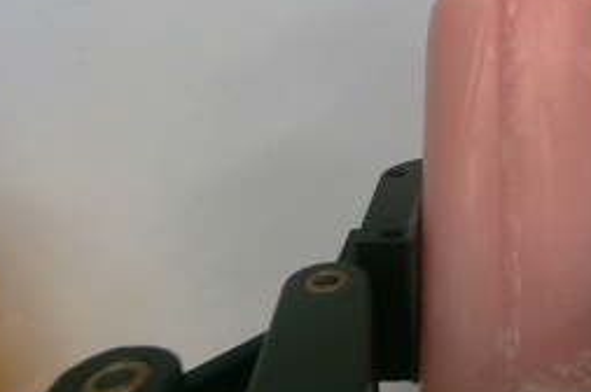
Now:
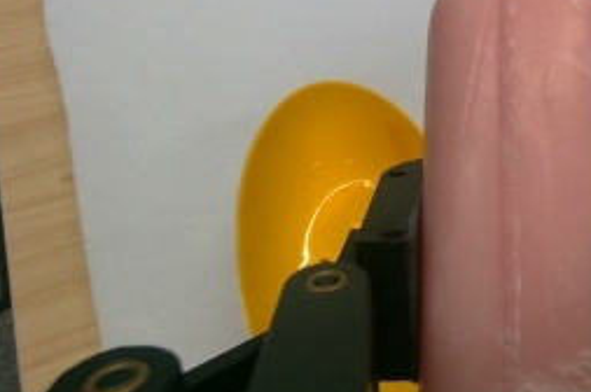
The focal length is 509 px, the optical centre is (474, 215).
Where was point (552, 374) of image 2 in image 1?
moved
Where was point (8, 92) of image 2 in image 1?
out of view
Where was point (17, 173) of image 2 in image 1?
out of view
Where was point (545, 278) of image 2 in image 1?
moved
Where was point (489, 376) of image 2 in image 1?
moved
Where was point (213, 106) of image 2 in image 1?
out of view
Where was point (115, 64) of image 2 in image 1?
out of view
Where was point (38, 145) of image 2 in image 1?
out of view
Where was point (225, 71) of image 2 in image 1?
out of view
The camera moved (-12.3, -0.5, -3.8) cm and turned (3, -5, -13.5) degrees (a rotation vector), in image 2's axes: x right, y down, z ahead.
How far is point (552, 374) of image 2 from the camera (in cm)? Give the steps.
In image 1: it moved, so can't triangulate
Estimated depth ≈ 6.3 cm
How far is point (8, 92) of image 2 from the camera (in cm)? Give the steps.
In image 1: out of view, so can't triangulate
Estimated depth ≈ 24.7 cm
